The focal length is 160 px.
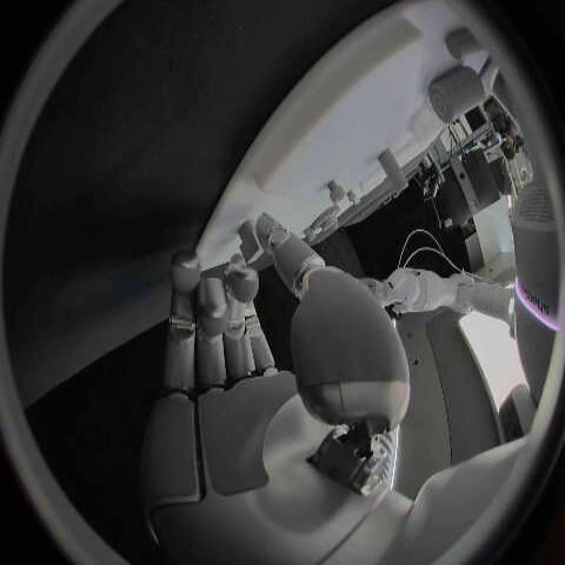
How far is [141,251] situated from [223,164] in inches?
2.63

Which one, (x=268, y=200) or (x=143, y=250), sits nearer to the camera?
(x=143, y=250)

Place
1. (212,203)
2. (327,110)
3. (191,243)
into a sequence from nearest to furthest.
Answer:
1. (327,110)
2. (212,203)
3. (191,243)

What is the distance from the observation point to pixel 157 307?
0.164 metres

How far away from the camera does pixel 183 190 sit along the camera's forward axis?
0.066 m

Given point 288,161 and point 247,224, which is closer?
point 288,161

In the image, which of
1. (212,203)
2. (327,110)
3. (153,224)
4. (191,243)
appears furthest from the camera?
(191,243)

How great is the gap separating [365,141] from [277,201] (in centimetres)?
7.7

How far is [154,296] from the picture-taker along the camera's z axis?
13.7 centimetres

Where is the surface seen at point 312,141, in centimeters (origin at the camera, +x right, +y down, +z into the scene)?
(1.6, -5.2, 6.1)

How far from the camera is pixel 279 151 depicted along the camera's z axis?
63 millimetres

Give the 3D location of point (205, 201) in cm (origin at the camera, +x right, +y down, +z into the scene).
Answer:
(-4.3, -3.9, 8.4)

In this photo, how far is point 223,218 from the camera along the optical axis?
0.098 metres

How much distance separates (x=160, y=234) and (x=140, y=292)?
69 mm

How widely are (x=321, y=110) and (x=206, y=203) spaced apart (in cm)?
7.4

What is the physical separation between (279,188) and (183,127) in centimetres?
5.5

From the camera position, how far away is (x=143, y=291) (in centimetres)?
11.3

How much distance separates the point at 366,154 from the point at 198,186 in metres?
0.127

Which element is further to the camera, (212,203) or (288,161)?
(212,203)

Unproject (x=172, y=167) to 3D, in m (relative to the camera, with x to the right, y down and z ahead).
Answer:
(-0.045, -0.039, 0.052)

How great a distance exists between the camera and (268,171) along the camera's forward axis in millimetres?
69

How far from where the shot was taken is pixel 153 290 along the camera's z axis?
126mm

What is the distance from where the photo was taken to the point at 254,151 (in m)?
0.066
